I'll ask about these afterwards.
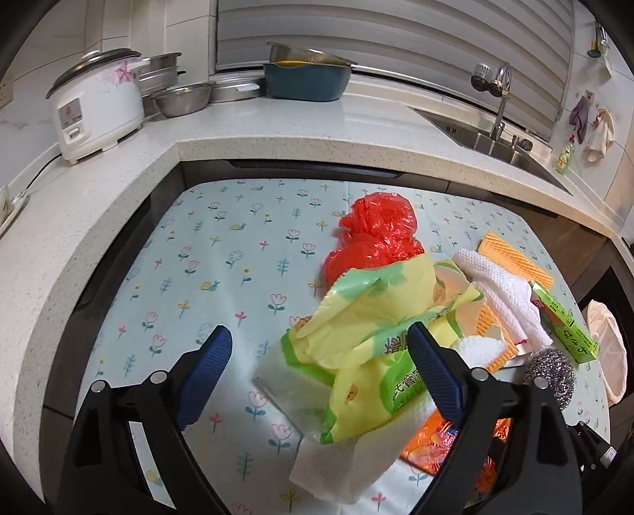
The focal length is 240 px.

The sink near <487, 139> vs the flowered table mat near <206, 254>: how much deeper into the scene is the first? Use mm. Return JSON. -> {"estimate_mm": 448}
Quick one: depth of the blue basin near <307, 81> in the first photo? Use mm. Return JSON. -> {"estimate_mm": 513}
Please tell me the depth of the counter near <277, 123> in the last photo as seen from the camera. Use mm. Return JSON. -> {"estimate_mm": 394}
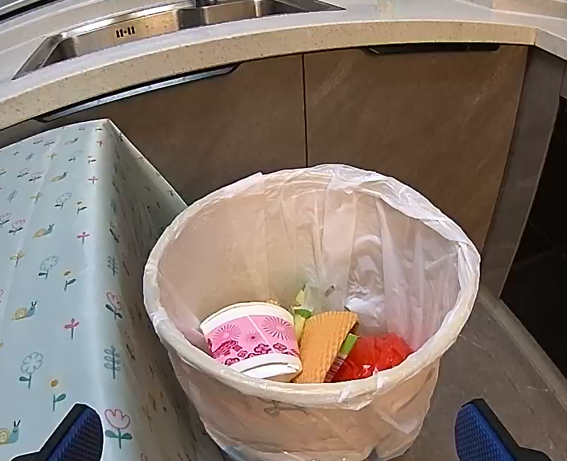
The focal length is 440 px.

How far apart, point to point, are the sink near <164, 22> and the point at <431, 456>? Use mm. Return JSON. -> {"estimate_mm": 1178}
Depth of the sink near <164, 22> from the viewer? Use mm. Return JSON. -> {"estimate_mm": 952}
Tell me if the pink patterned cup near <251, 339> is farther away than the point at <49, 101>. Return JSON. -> {"estimate": false}
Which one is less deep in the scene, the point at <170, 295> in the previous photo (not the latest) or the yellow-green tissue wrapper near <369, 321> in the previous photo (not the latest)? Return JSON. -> {"estimate": "yellow-green tissue wrapper near <369, 321> in the previous photo (not the latest)"}
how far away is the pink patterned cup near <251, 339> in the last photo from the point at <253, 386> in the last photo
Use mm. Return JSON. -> {"estimate_mm": 130}
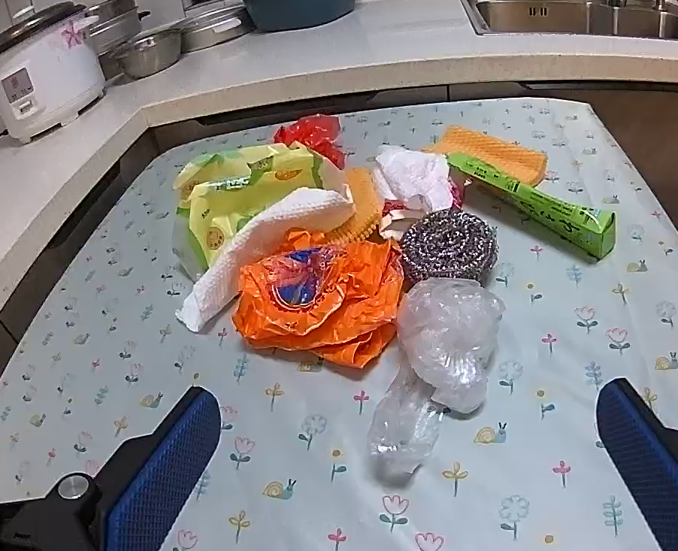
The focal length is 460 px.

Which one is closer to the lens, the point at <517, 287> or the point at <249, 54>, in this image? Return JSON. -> {"estimate": "point at <517, 287>"}
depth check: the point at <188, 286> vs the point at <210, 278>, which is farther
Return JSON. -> {"estimate": "point at <188, 286>"}
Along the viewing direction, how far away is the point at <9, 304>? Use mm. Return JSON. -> {"estimate_mm": 448}
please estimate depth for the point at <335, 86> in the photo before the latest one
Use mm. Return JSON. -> {"estimate_mm": 688}
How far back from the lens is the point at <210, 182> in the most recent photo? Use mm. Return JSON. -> {"estimate_mm": 391}
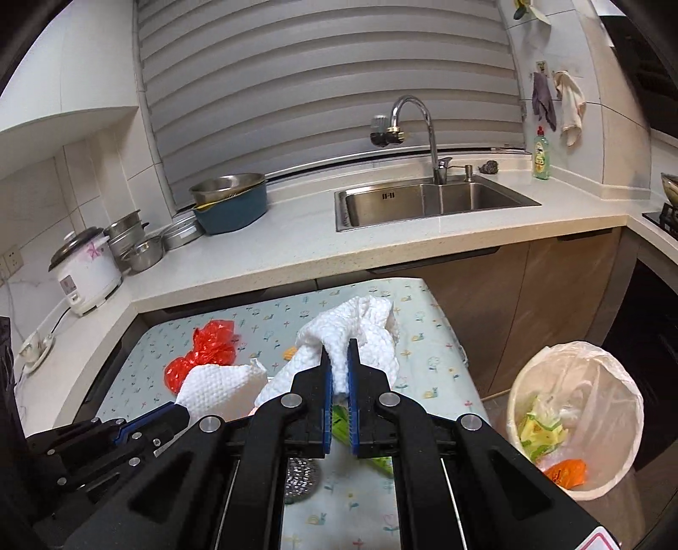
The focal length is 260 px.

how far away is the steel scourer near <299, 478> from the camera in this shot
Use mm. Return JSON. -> {"estimate_mm": 191}
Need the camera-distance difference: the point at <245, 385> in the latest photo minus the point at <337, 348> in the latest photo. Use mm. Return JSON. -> {"estimate_mm": 55}
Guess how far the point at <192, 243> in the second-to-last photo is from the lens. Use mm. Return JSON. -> {"estimate_mm": 390}
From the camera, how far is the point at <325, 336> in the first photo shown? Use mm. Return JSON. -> {"estimate_mm": 114}
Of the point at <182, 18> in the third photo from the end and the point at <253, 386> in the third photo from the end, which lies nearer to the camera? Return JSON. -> {"estimate": "point at <253, 386> in the third photo from the end"}
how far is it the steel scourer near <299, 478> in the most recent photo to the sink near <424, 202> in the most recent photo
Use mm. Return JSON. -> {"estimate_mm": 938}
